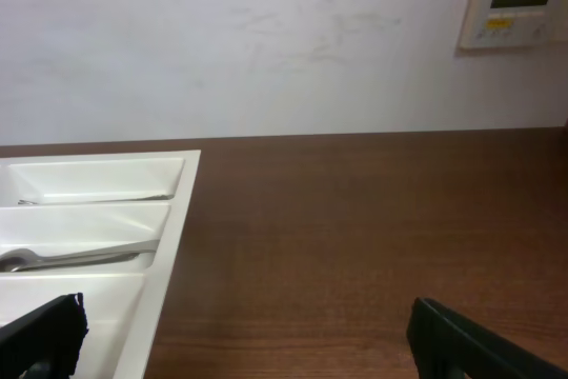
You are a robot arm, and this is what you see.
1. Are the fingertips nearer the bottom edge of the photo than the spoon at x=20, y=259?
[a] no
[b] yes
[b]
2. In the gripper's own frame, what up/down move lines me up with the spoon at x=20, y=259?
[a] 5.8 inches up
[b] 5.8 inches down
[b]
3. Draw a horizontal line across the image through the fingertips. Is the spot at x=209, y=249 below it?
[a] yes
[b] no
[b]
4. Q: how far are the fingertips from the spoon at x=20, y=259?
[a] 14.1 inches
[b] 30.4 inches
[a]
